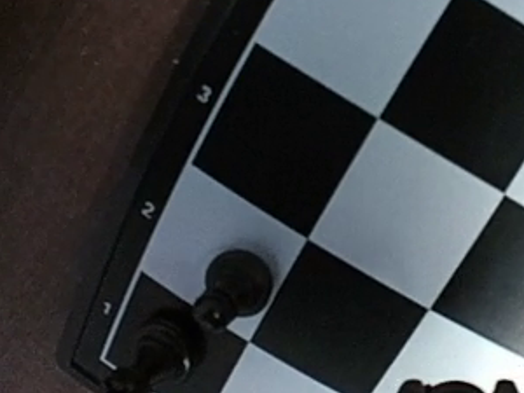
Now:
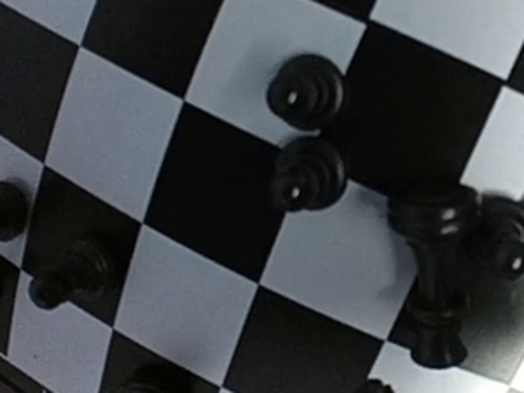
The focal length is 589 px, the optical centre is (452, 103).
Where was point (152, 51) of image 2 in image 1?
[473, 139]
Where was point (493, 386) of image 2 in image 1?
out of view
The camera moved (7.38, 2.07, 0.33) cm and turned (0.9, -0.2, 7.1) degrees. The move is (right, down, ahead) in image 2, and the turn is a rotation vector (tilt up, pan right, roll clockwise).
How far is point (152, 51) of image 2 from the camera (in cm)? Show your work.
Match in image 1: (473, 139)
Lens distortion: too large to triangulate
Depth by eye ≈ 12.1 cm
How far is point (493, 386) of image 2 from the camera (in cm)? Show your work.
Match in image 1: out of view, so can't triangulate
Depth by eye ≈ 12.8 cm
